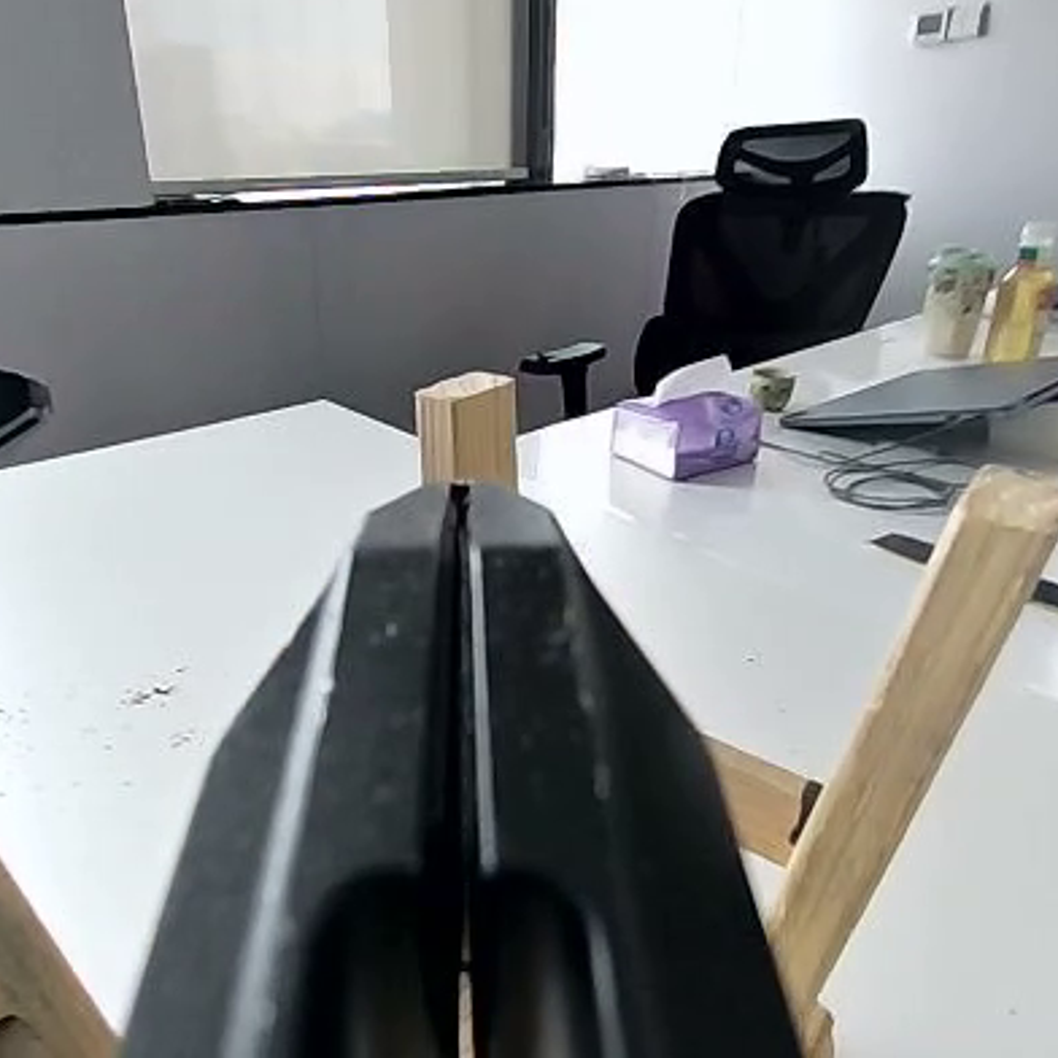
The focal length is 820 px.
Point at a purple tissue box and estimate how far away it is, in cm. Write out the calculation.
Pixel: (681, 438)
Edge pixels: (612, 445), (760, 428)
Span in the image = √((760 − 612)² + (445 − 428)²) = 149 px
True span ≈ 14.1 cm
Depth = focal length × true span ÷ span in the image = 820 × 14.1 ÷ 149 = 77.6 cm
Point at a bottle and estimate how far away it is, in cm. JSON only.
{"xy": [1029, 287], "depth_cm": 106.4}
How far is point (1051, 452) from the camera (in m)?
0.819
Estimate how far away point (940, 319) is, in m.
1.165
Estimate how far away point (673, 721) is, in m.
0.066
